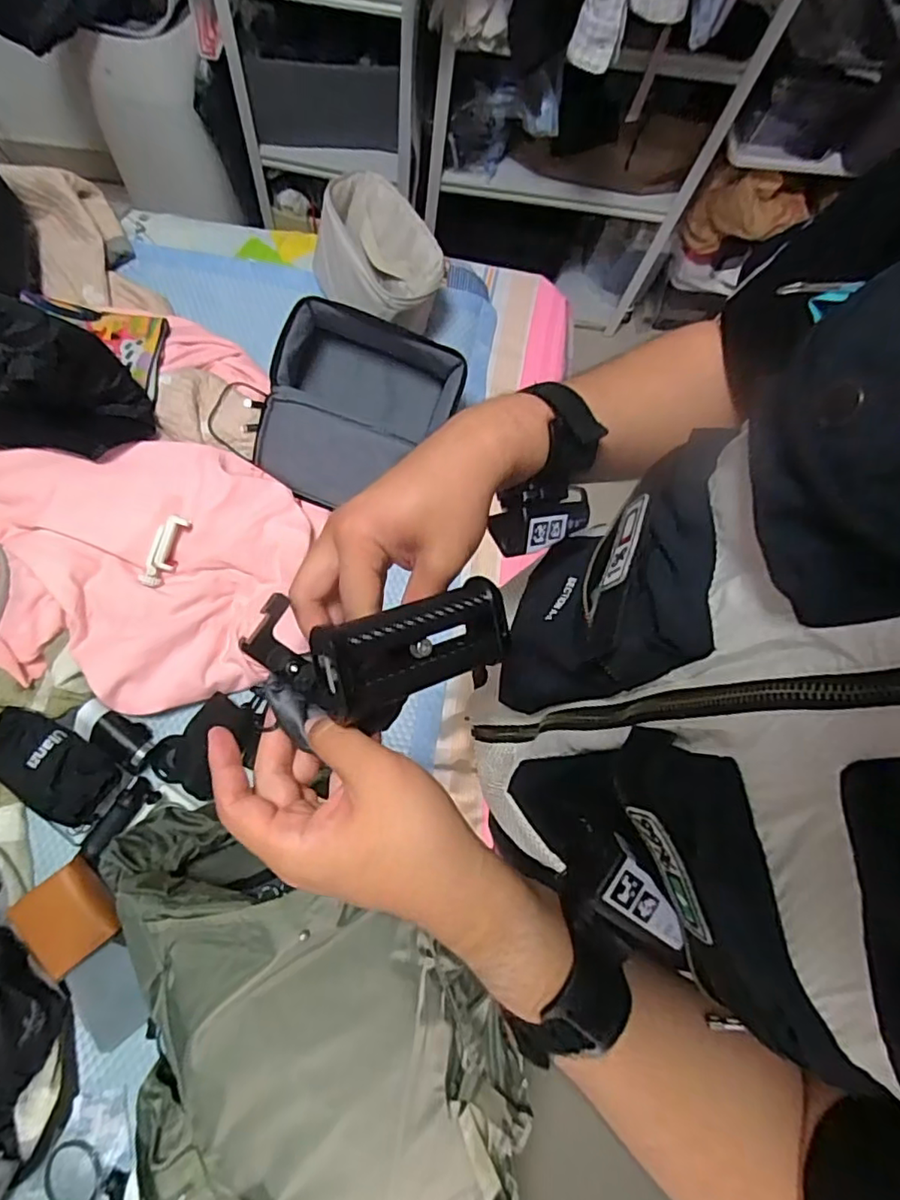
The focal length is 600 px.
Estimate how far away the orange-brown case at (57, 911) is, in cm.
72.2
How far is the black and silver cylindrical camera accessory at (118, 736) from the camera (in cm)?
79.7
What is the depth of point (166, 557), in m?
0.805
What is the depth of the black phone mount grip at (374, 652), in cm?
32.4
